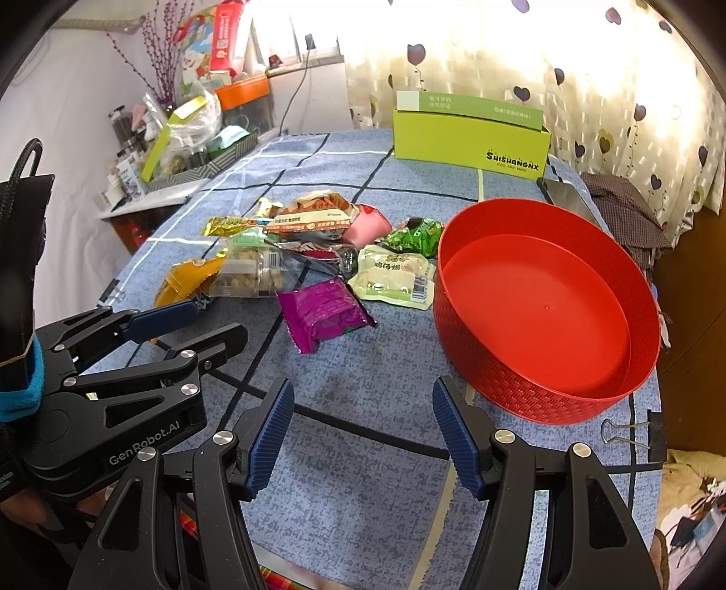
**Question:** With respect to the picture, does the red round basket located at (545, 314) head down or up to reach the lime-green box located at (457, 140)?
(A) up (B) down
**Answer:** (A) up

**Question:** Hey, can you tell me if the purple packet located at (321, 312) is narrower than 10 cm?
(A) No (B) Yes
**Answer:** (B) Yes

**Question:** Which horizontal direction should the red round basket located at (545, 314) be moved so that it is in the centre of the image, not off to one side?
(A) right (B) left
**Answer:** (B) left

**Question:** Which direction, right or left, gets the red round basket located at (545, 314) over to the pale green-white packet located at (391, 277)?
(A) left (B) right
**Answer:** (A) left

**Question:** Determine if the lime-green box located at (457, 140) sits right or left of the purple packet located at (321, 312) in the picture.
(A) right (B) left
**Answer:** (A) right

**Question:** In the image, to move the pale green-white packet located at (391, 277) to the lime-green box located at (457, 140), is the direction down or up?
(A) up (B) down
**Answer:** (A) up

